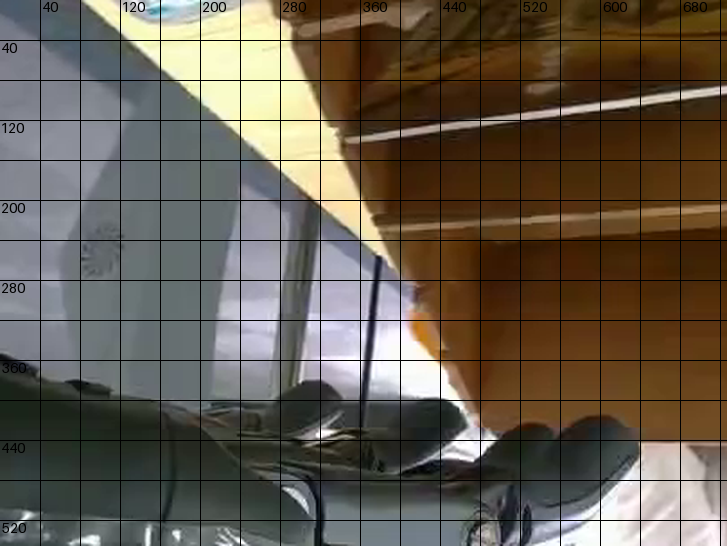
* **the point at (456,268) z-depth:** 23 centimeters
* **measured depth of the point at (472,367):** 24 centimeters
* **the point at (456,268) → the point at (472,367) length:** 3 centimeters
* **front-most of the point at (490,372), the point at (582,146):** the point at (582,146)
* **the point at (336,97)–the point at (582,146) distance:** 6 centimeters
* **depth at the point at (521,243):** 25 centimeters
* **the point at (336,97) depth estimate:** 17 centimeters
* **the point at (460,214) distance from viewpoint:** 18 centimeters
